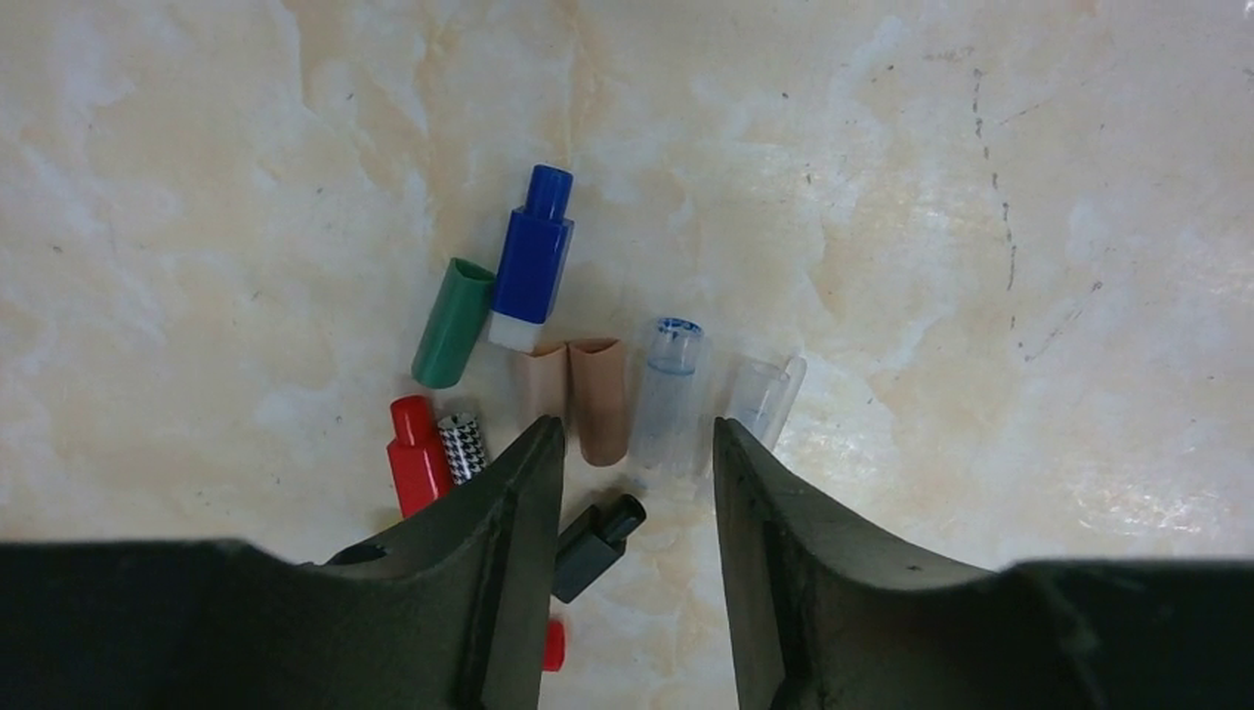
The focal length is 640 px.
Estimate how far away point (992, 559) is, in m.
0.17
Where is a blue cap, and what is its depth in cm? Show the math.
Location: (550, 181)
Edges: (542, 217), (555, 167)
Apparent size = √((555 − 542)² + (217 − 167)²) = 52 px
Real size ≈ 1.1 cm
Depth = focal length × real size / apparent size = 640 × 1.1 / 52 = 13.5 cm
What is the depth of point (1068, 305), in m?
0.15
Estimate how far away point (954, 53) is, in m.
0.13
